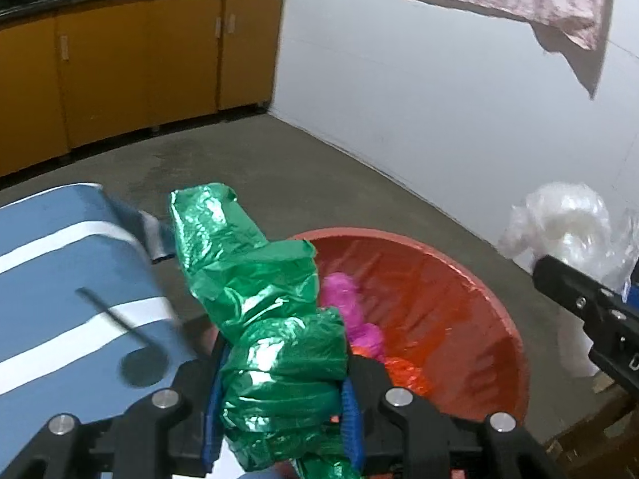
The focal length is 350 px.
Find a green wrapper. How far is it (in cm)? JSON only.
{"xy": [285, 365], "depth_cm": 8.4}
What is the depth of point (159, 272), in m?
0.959
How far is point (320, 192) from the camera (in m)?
1.384
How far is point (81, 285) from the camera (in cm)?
26.3
